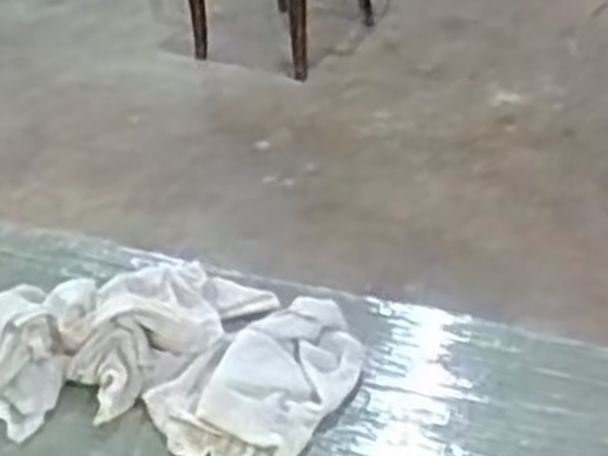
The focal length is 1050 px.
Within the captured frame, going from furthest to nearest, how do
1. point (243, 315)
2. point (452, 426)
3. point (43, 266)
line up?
1. point (43, 266)
2. point (243, 315)
3. point (452, 426)

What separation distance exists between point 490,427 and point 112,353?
284 millimetres

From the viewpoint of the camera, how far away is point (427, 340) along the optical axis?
0.817 metres

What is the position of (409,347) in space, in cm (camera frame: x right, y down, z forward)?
(8.1, 9.2, 80.7)

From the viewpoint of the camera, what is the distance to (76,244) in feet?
3.122

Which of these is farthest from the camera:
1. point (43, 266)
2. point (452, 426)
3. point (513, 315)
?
point (513, 315)

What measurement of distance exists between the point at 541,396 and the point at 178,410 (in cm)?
26.4

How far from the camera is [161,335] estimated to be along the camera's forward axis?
2.616ft

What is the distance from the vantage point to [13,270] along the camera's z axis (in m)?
0.949

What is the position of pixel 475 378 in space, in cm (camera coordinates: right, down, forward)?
(12.8, 11.3, 78.8)

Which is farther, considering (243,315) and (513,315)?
(513,315)

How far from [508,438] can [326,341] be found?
15.0 cm

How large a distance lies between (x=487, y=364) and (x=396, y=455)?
0.122 metres

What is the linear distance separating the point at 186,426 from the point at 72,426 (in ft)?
0.291

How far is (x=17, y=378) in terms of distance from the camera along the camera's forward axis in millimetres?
782

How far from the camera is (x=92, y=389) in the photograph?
782 millimetres

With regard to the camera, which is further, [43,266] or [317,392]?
[43,266]

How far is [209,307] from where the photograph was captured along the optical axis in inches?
33.07

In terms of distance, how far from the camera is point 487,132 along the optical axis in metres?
2.843

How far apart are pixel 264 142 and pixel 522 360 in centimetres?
206.9

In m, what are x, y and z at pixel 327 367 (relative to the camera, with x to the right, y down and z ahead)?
(0.018, 0.104, 0.779)

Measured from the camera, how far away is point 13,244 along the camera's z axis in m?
0.975
